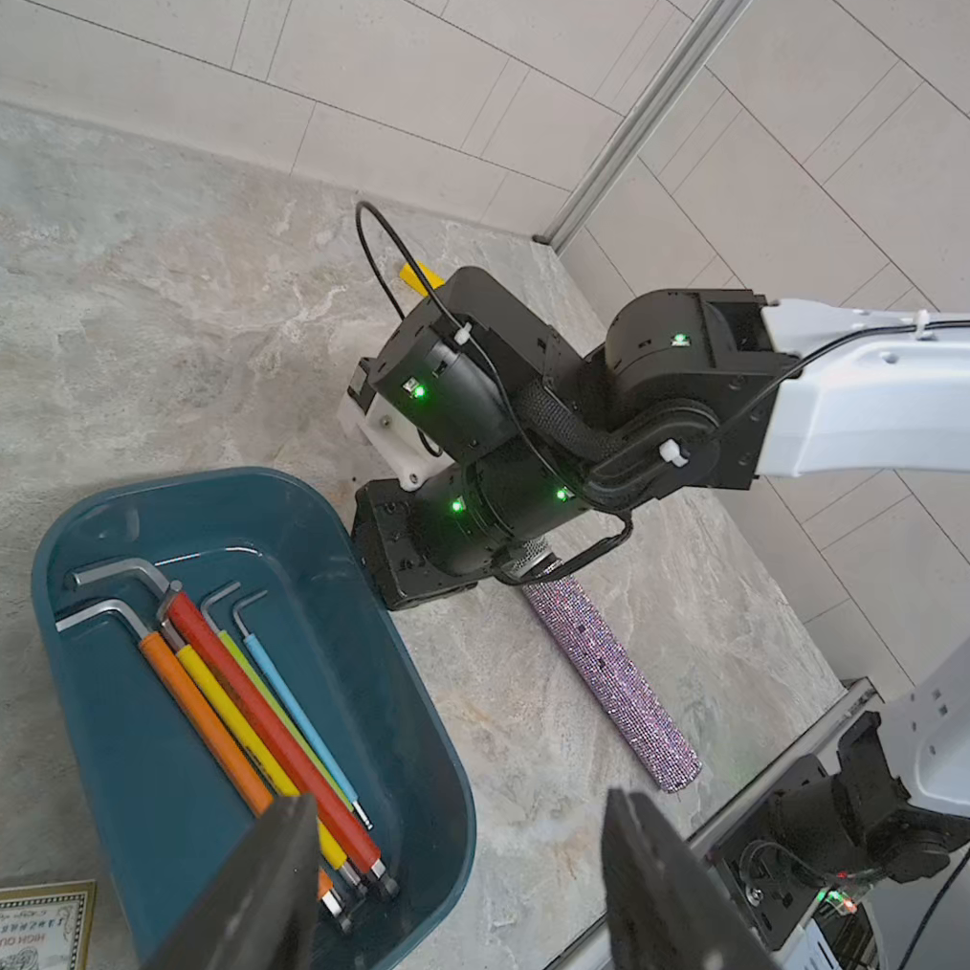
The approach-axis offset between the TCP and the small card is 3 inches.
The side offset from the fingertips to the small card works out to 7 inches left.
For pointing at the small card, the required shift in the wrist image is down.
